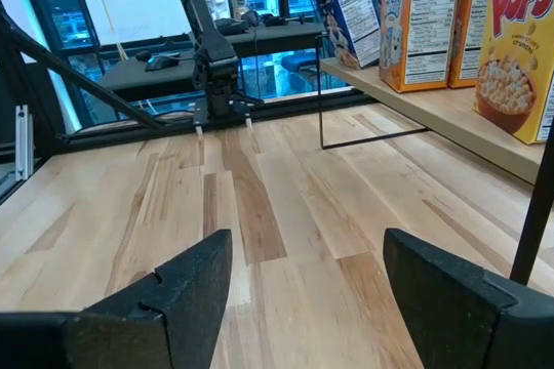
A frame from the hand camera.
Q1. The orange box at pixel x=469, y=70 — how much sideways and how much up or down to line up? A rough figure will do. Spell it out.
A1. Right by one hundred forty-nine millimetres, then up by forty-eight millimetres.

Q2. Quick check: fingertips to the orange box at pixel x=469, y=70, along the approach axis, how far? A rough figure will do. Spell it out.
A2. Two hundred millimetres.

